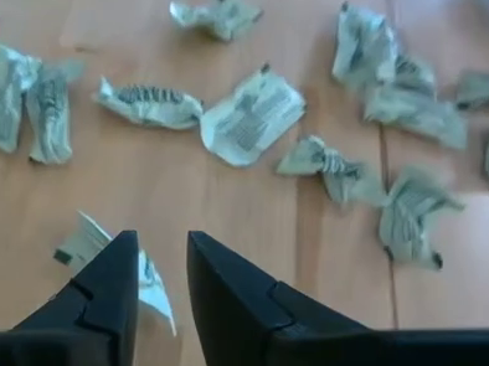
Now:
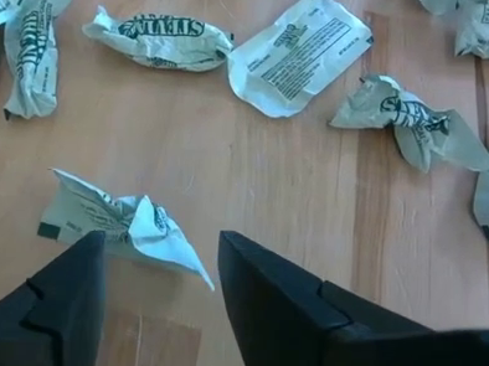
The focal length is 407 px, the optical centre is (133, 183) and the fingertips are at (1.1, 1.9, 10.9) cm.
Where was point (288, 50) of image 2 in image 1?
[245, 114]
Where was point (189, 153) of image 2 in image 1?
[172, 193]
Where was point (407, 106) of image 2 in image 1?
[330, 158]
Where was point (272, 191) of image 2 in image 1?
[235, 223]
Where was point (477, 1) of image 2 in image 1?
[377, 82]
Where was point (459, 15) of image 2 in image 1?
[366, 92]
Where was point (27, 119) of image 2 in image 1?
[47, 165]
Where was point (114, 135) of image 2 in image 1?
[114, 179]
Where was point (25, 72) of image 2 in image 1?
[46, 128]
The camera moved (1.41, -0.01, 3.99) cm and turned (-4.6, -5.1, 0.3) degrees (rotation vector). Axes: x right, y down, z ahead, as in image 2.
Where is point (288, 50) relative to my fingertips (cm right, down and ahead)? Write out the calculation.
In image 1: (245, 114)
Lens distortion: small
Corrected for the turn = (245, 114) rotated by (4.6, 5.1, -0.3) degrees = (287, 77)
Shift in y = 77 - 50 = 27 px
Pixels from centre = 77 - 183 = -106 px
Depth = (focal length * move down - pixels from centre * move ahead) / shift = (407 * (-0.01) - (-106) * 3.99) / 27 = (-4.07 - (-422.94)) / 27 = 418.87 / 27 = 15.5 cm
Right of the camera = (x - centre x) * depth / focal length = (288 - 133) * 15.5 / 407 = 5.9 cm
Down from the camera = (y - centre y) * depth / focal length = (50 - 183) * 15.5 / 407 = -5.1 cm
From the fingertips = (right, down, depth) - fingertips = (5.9, -5.1, 15.5) - (1.1, 1.9, 10.9) = (4.8, -7.0, 4.6) cm
If I closed now, would that point be between the fingertips? no
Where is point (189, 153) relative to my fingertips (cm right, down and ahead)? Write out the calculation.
In image 1: (172, 193)
Lens distortion: small
Corrected for the turn = (172, 193) rotated by (4.6, 5.1, -0.3) degrees = (209, 160)
Shift in x = 209 - 189 = 20 px
Pixels from centre = 209 - 133 = 76 px
Depth = (focal length * move right - pixels from centre * move ahead) / shift = (407 * 1.41 - 76 * 3.99) / 20 = (573.87 - 303.24) / 20 = 270.63 / 20 = 13.5 cm
Right of the camera = (x - centre x) * depth / focal length = (189 - 133) * 13.5 / 407 = 1.9 cm
Down from the camera = (y - centre y) * depth / focal length = (153 - 183) * 13.5 / 407 = -1.0 cm
From the fingertips = (right, down, depth) - fingertips = (1.9, -1.0, 13.5) - (1.1, 1.9, 10.9) = (0.8, -2.9, 2.6) cm
If I closed now, would that point be between the fingertips? no
